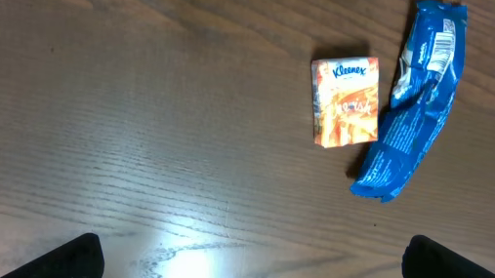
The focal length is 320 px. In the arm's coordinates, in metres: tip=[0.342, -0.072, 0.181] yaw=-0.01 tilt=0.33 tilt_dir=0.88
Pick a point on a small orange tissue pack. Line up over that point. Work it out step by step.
Small orange tissue pack: at (345, 77)
Going straight down, the gripper lands at: (202, 136)
Gap right in the image ~ 0.114 m
Gap up in the image ~ 0.052 m
Image right, in the arm's axes = (cos(yaw), sin(yaw)) = (cos(-0.01), sin(-0.01)) = (1.000, -0.010)
Image up, in the arm's axes = (-sin(yaw), cos(yaw)) = (0.010, 1.000)
Move = gap right * image right + gap up * image up = 0.114 * (1.000, -0.010) + 0.052 * (0.010, 1.000) = (0.115, 0.051) m
Goal = tip + move = (0.342, -0.072) + (0.115, 0.051) = (0.457, -0.021) m
Length of the move = sqrt(0.115**2 + 0.051**2) = 0.126 m
Lined up to begin with (within 0.02 m)? 0.126 >= 0.02, so no
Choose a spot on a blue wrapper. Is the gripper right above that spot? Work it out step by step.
Blue wrapper: at (434, 52)
Going straight down, the gripper lands at: (202, 136)
Gap right in the image ~ 0.196 m
Gap up in the image ~ 0.075 m
Image right, in the arm's axes = (cos(yaw), sin(yaw)) = (cos(-0.01), sin(-0.01)) = (1.000, -0.010)
Image up, in the arm's axes = (-sin(yaw), cos(yaw)) = (0.010, 1.000)
Move = gap right * image right + gap up * image up = 0.196 * (1.000, -0.010) + 0.075 * (0.010, 1.000) = (0.197, 0.073) m
Goal = tip + move = (0.342, -0.072) + (0.197, 0.073) = (0.539, 0.001) m
Length of the move = sqrt(0.197**2 + 0.073**2) = 0.210 m
Lined up (within 0.02 m)? 0.210 >= 0.02, so no
